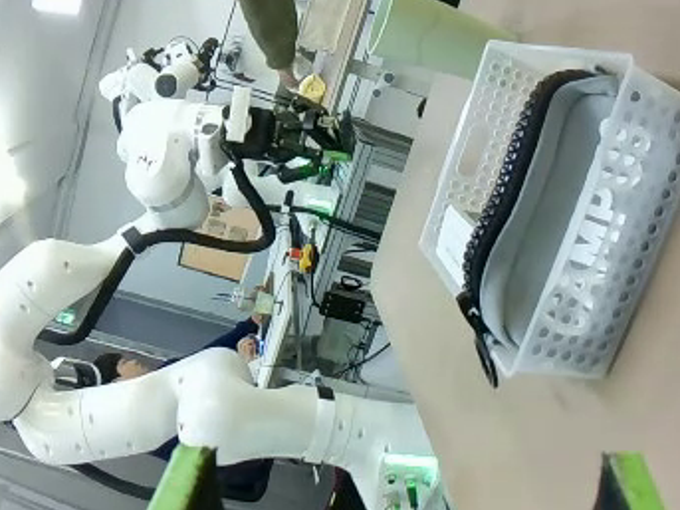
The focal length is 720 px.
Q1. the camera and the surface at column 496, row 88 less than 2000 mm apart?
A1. yep

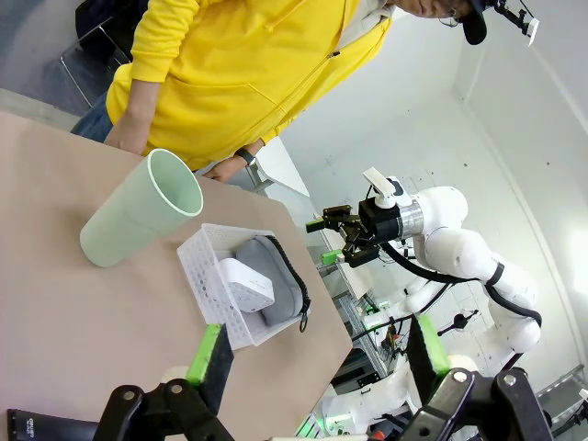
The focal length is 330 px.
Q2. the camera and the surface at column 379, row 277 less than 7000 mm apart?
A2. yep

